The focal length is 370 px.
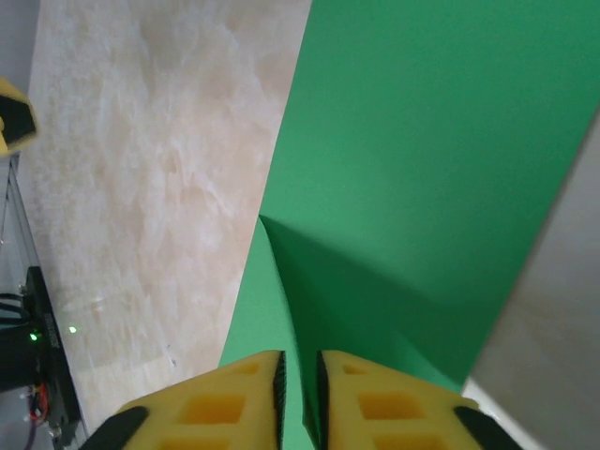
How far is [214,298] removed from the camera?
0.179m

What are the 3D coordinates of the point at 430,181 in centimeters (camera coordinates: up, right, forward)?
(1.3, 3.7, 10.3)

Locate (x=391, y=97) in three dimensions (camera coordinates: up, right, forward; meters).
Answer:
(0.040, 0.028, 0.111)

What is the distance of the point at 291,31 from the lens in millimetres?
140

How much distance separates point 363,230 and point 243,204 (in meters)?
0.063

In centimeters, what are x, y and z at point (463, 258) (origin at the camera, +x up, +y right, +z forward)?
(-0.8, 4.3, 9.7)

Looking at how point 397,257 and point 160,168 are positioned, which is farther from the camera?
point 160,168

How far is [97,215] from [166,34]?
15.5 centimetres

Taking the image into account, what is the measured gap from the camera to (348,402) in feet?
0.215

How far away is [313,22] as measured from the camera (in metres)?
0.132

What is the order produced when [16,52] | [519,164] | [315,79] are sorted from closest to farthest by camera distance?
[519,164]
[315,79]
[16,52]

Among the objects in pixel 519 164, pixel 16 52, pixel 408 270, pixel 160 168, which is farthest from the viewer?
pixel 16 52

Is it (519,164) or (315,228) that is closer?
(519,164)

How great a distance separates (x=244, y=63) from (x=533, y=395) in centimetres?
15.5

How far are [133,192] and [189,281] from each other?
87 millimetres

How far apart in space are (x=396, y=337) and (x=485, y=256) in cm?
3.6

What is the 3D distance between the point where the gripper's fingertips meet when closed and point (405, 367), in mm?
35

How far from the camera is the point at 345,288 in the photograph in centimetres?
12.4

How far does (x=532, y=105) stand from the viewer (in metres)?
0.086

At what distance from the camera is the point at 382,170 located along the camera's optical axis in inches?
4.47

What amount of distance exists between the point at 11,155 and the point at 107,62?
38.1 centimetres

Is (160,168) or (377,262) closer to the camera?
(377,262)

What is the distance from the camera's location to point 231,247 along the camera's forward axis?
0.168 meters

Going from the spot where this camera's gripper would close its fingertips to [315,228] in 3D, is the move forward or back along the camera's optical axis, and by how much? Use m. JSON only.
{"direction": "forward", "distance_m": 0.039}

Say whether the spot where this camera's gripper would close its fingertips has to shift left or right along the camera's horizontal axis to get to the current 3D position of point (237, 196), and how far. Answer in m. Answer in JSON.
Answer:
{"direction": "left", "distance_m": 0.028}

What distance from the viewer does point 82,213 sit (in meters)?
0.315

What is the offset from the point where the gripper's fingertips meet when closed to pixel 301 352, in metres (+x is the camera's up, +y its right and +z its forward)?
(-0.010, 0.000, 0.043)
